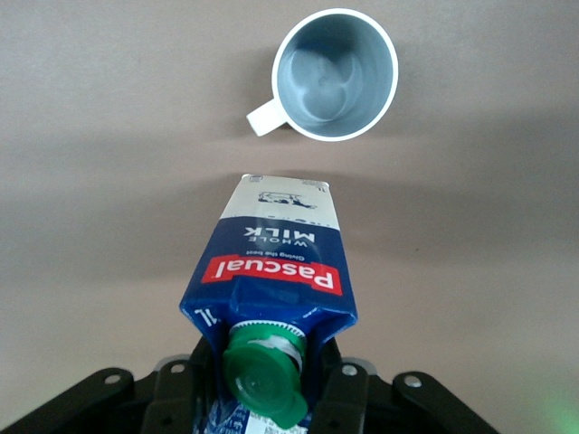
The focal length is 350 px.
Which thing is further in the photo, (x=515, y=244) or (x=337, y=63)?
(x=515, y=244)

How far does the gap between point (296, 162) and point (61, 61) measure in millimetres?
231

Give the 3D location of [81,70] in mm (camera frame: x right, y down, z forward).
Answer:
(-192, -137, 316)

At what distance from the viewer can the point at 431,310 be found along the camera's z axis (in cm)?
40.9

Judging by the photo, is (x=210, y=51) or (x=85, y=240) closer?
(x=210, y=51)

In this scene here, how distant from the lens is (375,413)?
4.17 inches

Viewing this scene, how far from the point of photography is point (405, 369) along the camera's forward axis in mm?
440

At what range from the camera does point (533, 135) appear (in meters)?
0.34

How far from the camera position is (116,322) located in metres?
0.42

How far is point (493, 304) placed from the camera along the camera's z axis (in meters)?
0.41

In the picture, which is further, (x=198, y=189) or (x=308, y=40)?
(x=198, y=189)

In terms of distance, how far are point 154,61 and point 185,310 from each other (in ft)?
0.88

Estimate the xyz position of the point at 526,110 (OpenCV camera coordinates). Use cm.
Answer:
(22.2, -10.5, 33.0)

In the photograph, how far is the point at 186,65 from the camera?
0.32 metres

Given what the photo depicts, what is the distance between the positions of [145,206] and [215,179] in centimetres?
8.1

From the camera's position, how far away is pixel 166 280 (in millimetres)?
395

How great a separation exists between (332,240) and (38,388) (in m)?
0.49
